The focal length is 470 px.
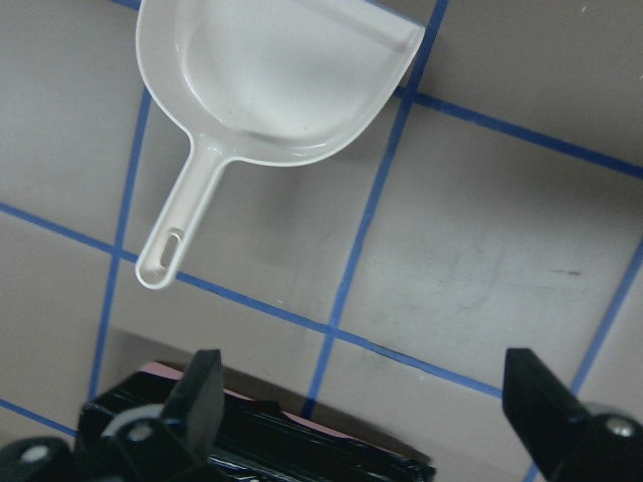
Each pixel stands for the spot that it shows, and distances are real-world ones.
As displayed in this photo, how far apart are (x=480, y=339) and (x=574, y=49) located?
0.878 feet

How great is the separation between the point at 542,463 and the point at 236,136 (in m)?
0.372

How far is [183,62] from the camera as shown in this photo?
434 mm

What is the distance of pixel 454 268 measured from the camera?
0.440 meters

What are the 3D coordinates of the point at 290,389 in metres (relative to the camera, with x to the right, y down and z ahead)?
(-0.041, 0.157, 0.495)

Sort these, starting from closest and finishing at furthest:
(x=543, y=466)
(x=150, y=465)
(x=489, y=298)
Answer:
1. (x=150, y=465)
2. (x=543, y=466)
3. (x=489, y=298)

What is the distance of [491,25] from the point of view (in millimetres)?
393

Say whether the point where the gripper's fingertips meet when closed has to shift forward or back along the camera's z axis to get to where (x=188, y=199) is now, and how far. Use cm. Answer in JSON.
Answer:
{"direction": "forward", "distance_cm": 22.9}

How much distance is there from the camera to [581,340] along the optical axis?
437mm

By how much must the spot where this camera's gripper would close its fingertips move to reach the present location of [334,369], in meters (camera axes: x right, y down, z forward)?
(-0.007, 0.094, 0.323)

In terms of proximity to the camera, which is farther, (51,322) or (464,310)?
(51,322)

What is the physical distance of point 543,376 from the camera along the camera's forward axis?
4.79 inches

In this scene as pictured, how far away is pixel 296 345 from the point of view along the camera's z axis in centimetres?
48.3

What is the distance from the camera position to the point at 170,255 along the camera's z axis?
1.368 ft

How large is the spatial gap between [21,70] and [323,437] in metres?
0.474

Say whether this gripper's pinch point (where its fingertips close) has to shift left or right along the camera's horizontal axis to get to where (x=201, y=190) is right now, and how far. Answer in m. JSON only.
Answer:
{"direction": "left", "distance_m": 0.117}

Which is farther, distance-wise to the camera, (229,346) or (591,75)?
(229,346)

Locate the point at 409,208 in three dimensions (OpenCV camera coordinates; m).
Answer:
(0.073, -0.029, 0.435)

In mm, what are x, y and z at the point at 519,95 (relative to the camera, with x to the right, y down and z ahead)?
(162, -123, 400)

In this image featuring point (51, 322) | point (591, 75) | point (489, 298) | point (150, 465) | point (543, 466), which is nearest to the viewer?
point (150, 465)

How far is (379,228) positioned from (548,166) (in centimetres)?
15.7

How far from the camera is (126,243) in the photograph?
0.489 m

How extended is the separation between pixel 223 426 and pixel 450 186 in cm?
30.5

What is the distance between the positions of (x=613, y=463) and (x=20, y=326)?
0.606m

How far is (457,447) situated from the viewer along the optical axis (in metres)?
0.479

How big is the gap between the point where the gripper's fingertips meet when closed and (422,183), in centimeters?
29.3

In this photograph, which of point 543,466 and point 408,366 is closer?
point 543,466
